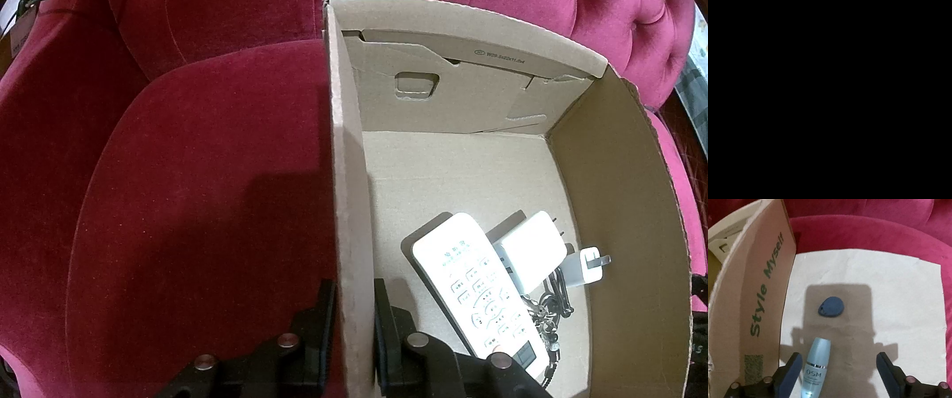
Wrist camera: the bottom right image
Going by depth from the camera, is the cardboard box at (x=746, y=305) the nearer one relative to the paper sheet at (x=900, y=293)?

Yes.

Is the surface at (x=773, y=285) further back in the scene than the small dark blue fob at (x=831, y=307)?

No.

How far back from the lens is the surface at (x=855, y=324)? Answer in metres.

0.157 metres.

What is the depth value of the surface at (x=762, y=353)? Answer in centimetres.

10.9 centimetres.

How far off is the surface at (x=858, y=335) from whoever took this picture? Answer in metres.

0.151 metres.

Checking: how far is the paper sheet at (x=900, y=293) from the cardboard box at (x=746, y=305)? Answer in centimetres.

19.2 centimetres.

